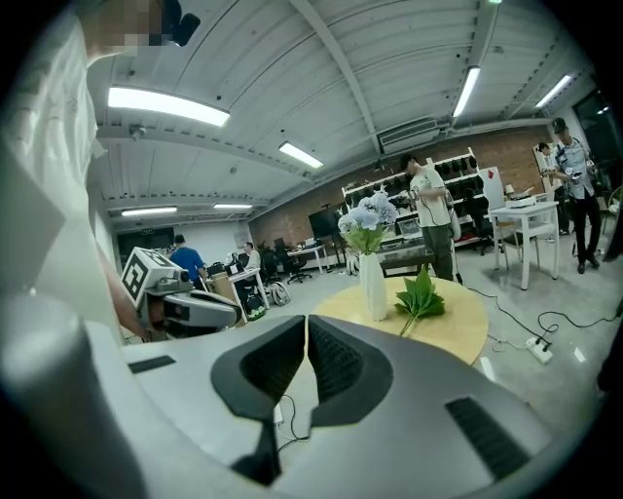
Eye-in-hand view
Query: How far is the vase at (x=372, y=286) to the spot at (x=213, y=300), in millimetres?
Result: 386 millimetres.
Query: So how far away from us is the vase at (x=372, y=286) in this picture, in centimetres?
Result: 39.4 centimetres.
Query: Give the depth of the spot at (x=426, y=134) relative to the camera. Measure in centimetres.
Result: 222.8 centimetres.
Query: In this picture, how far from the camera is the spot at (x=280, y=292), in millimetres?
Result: 2577 millimetres.
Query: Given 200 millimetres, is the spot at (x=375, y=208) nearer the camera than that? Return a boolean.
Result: False
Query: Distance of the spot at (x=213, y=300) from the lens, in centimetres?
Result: 20.8 centimetres.
